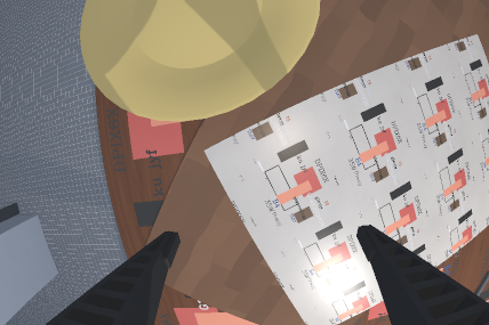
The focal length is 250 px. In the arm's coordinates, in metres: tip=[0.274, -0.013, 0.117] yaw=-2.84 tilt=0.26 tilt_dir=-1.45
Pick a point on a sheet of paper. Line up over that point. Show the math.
Sheet of paper: at (375, 169)
Going straight down, the gripper lands at: (262, 193)
Offset right in the picture: about 0.090 m
Offset up in the picture: about 0.015 m
Picture right, in the arm's axes = (cos(yaw), sin(yaw)) = (cos(-2.84), sin(-2.84)) = (-0.955, -0.297)
Picture up, in the arm's axes = (-sin(yaw), cos(yaw)) = (0.297, -0.955)
Move = offset right * picture right + offset up * picture up = 0.090 * (-0.955, -0.297) + 0.015 * (0.297, -0.955) = (-0.081, -0.041) m
Goal = tip + move = (0.274, -0.013) + (-0.081, -0.041) = (0.193, -0.054) m
Length of the move = sqrt((-0.081)^2 + (-0.041)^2) = 0.091 m
Already lined up (within 0.02 m)? 0.091 >= 0.02, so no
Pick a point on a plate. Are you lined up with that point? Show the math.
Plate: at (197, 31)
Going straight down, the gripper lands at: (262, 193)
Offset right in the picture: about -0.044 m
Offset up in the picture: about 0.122 m
Picture right, in the arm's axes = (cos(yaw), sin(yaw)) = (cos(-2.84), sin(-2.84)) = (-0.955, -0.297)
Picture up, in the arm's axes = (-sin(yaw), cos(yaw)) = (0.297, -0.955)
Move = offset right * picture right + offset up * picture up = -0.044 * (-0.955, -0.297) + 0.122 * (0.297, -0.955) = (0.078, -0.103) m
Goal = tip + move = (0.274, -0.013) + (0.078, -0.103) = (0.352, -0.116) m
Length of the move = sqrt(0.078^2 + (-0.103)^2) = 0.129 m
Lined up (within 0.02 m)? 0.129 >= 0.02, so no
